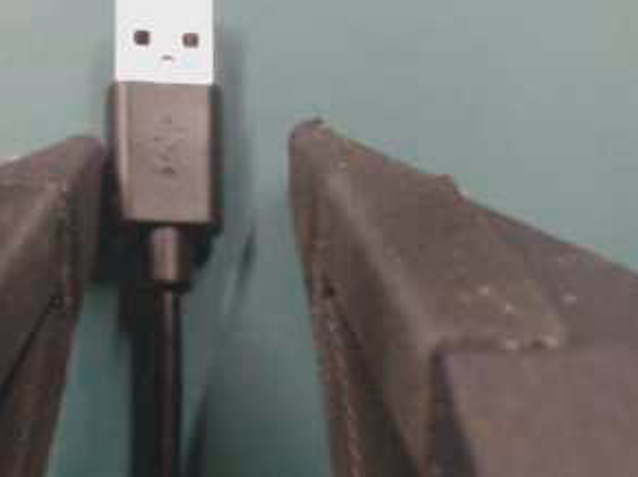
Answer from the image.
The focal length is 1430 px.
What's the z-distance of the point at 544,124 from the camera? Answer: around 15.4 cm
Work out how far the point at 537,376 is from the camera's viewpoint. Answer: around 8.5 cm
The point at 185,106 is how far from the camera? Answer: around 15.8 cm
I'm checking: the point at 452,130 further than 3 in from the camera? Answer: yes
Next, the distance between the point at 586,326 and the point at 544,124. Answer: around 6.6 cm
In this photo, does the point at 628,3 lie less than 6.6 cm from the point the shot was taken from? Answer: no
